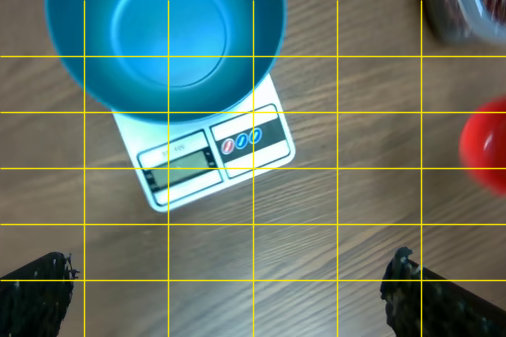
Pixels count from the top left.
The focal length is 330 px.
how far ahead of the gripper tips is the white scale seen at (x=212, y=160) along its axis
Approximately 21.3 cm.
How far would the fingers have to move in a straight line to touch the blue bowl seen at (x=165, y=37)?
Approximately 24.8 cm.
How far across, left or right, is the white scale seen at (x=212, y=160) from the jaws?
Left: 1.9 cm.
